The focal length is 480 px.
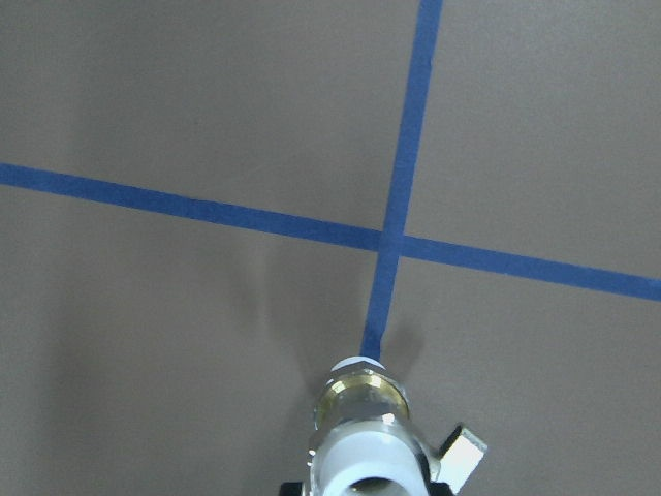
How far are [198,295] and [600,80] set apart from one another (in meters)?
0.21

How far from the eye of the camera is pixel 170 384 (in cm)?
23.4

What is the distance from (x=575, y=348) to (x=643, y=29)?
147 millimetres

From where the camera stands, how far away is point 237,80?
0.22 m

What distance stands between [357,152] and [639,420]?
0.608 ft

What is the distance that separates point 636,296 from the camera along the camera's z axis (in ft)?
0.73

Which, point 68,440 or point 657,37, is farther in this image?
point 68,440

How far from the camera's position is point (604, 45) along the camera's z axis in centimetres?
21.3

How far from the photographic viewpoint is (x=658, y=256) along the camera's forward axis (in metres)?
0.22

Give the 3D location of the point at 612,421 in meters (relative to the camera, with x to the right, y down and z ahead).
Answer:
(0.135, 0.082, 0.228)

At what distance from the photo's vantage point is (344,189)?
22.3 cm

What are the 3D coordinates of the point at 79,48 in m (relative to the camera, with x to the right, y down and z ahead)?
(-0.116, -0.093, 0.220)

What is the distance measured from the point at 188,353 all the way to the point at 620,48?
244mm

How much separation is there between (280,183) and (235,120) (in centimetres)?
3.5

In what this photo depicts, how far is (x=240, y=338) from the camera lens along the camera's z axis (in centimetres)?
23.1

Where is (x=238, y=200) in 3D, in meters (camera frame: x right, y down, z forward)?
(-0.043, -0.023, 0.225)

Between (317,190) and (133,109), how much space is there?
9.3 cm

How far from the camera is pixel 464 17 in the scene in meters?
0.21

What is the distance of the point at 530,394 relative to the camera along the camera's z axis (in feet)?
0.75
